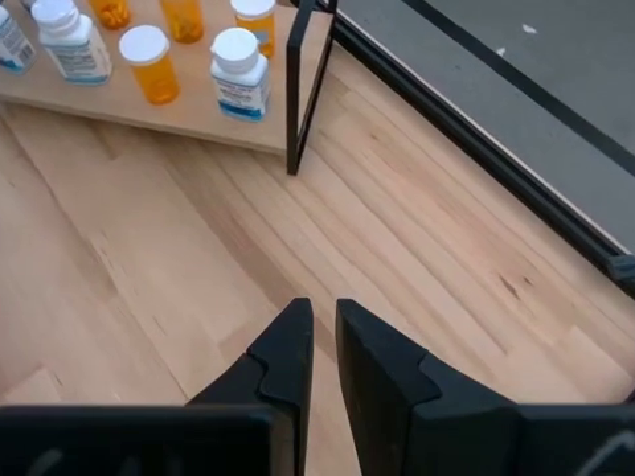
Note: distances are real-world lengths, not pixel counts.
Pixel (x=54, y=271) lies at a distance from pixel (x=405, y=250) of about 36 centimetres.
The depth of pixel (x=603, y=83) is 167 centimetres.
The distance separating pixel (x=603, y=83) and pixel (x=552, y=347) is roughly 166 centimetres.
